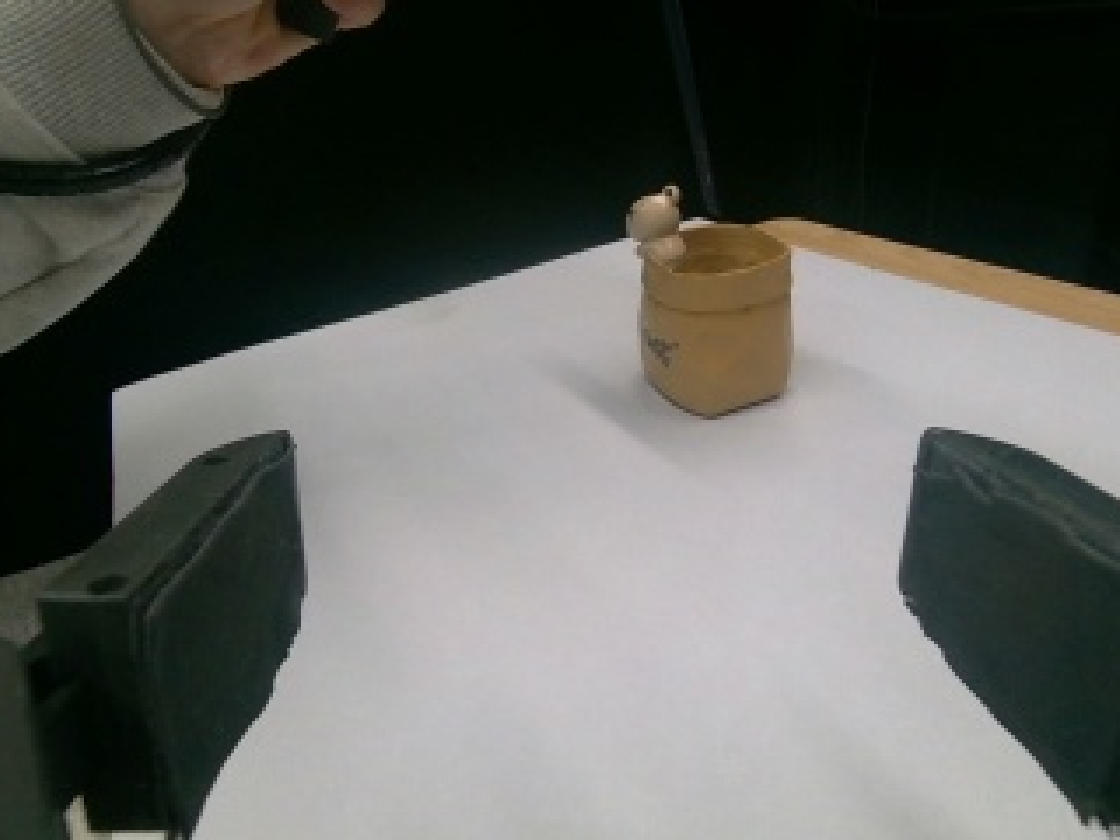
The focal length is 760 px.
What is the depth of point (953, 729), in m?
0.218
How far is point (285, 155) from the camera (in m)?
1.074
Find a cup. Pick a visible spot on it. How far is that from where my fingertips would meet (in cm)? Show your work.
Where the fingertips would meet: at (594, 464), depth ≈ 11.2 cm
Cup: at (719, 323), depth ≈ 36.1 cm
Forward = object depth − fingertip depth = 36.1 − 11.2 = 24.9 cm
Right of the fingertips ≈ 7.9 cm
Down from the fingertips ≈ -5.2 cm
Total distance = √(forward² + right² + down²) = √(24.9² + 7.9² + (-5.2)²) = 26.6 cm
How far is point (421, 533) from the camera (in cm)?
33.7
